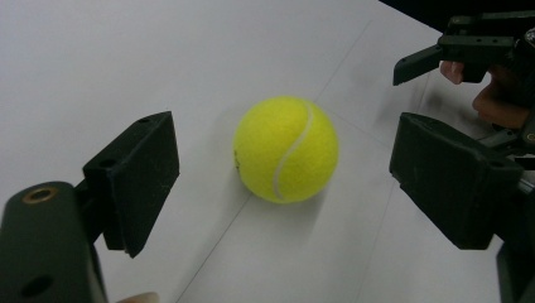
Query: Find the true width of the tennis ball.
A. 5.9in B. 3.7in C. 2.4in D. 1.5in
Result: C
